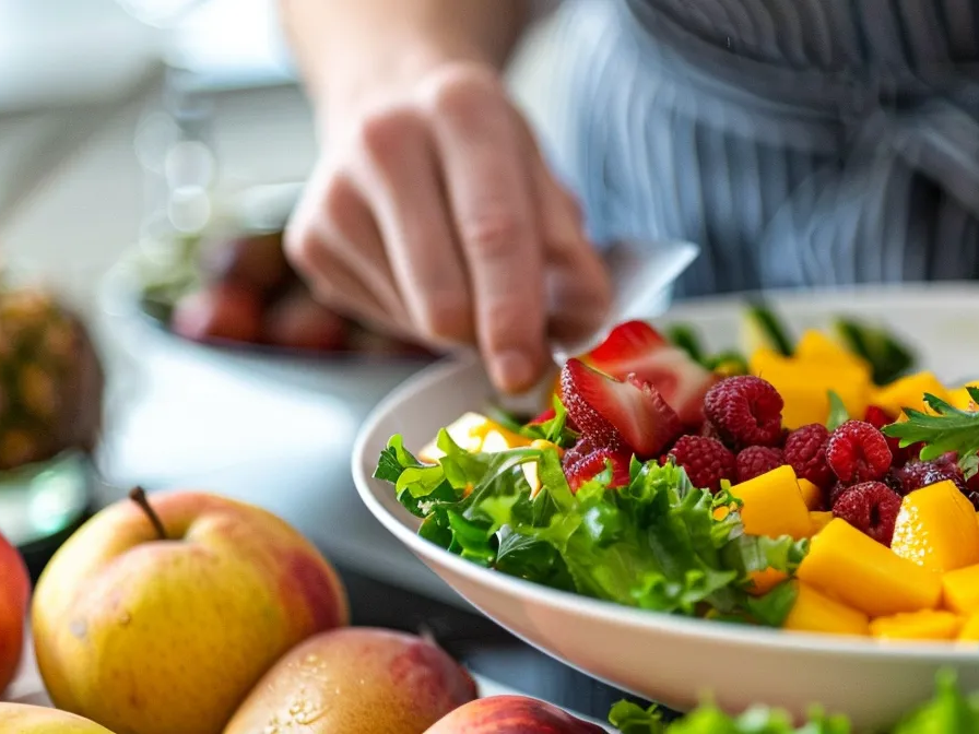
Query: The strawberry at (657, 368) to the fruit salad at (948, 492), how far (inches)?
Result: 5.4
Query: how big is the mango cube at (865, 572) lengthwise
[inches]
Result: 1.4
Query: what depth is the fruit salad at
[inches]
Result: 22.6
